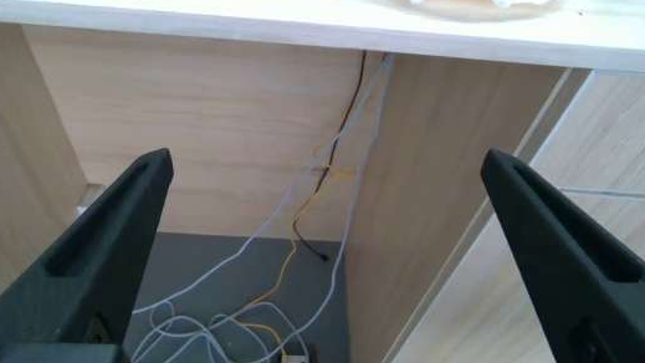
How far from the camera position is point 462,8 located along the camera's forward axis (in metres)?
0.33

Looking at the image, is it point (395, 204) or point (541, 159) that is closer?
point (541, 159)

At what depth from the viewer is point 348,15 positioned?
301mm

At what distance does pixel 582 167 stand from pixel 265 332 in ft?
3.13

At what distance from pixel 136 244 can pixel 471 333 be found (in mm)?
671

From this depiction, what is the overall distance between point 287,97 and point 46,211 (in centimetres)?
62.3

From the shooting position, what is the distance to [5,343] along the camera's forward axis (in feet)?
0.21

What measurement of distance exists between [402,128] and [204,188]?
2.042ft

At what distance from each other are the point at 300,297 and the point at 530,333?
68.3 cm

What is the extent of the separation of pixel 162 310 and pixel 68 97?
609 mm

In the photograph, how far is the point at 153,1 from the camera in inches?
11.21

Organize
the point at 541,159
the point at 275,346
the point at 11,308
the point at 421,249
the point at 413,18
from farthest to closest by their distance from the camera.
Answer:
1. the point at 275,346
2. the point at 421,249
3. the point at 541,159
4. the point at 413,18
5. the point at 11,308

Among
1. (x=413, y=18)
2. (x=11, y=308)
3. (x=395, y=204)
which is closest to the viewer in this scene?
(x=11, y=308)

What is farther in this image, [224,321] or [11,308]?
[224,321]

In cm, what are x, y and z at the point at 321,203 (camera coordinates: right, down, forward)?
(-0.4, 6.3, 121.7)

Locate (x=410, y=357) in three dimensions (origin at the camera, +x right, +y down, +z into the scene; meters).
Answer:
(0.156, 0.313, 0.768)

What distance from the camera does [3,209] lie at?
2.657 feet

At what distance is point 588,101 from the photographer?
0.34 meters

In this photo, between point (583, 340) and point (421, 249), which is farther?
point (421, 249)

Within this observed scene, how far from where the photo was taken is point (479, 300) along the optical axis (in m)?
0.59

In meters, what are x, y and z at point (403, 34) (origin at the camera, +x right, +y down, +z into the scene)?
(0.055, -0.100, 0.290)

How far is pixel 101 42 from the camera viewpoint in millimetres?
864

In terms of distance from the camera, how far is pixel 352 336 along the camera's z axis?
1.15 m
